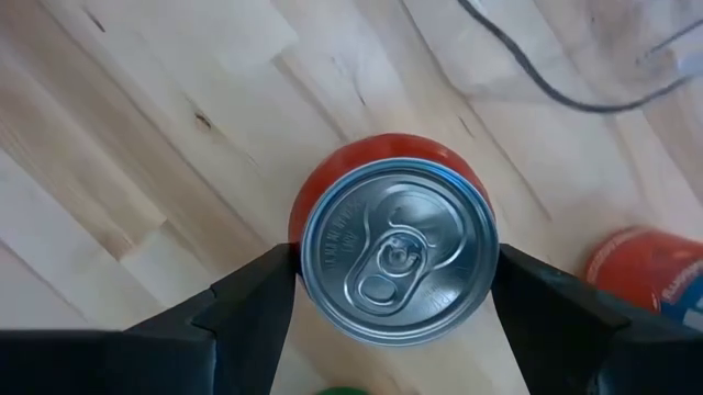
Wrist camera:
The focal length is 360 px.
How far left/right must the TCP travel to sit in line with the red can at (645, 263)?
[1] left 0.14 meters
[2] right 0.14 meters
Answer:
[2]
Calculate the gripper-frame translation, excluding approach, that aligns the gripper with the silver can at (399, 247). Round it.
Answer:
right 0.00 meters and up 0.01 meters
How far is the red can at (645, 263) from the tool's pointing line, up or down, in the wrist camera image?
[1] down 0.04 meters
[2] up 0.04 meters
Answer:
[1]
